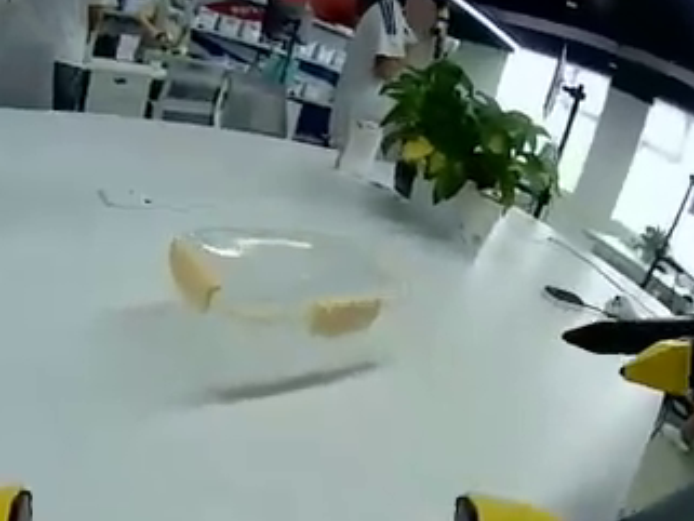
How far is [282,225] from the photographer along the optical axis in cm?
62.3

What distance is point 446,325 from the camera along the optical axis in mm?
523

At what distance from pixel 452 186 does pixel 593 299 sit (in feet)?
1.572

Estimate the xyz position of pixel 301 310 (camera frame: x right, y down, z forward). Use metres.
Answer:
(-0.028, 0.030, 0.279)

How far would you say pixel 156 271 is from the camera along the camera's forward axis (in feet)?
1.299

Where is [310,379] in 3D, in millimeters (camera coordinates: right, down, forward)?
(-26, 89, 336)

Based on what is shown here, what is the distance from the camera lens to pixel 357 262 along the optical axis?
0.402m

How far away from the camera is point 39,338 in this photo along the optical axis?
25.6 centimetres

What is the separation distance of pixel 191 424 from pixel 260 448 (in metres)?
0.044

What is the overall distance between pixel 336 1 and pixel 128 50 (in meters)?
2.902

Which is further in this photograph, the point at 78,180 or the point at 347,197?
the point at 347,197

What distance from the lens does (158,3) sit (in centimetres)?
399.1

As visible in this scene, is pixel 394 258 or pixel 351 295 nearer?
pixel 351 295

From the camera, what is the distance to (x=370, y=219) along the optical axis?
0.815 meters

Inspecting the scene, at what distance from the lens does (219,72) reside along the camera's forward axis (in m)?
2.828

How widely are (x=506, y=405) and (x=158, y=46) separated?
4.759 metres

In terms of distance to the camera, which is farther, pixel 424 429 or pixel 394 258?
pixel 394 258
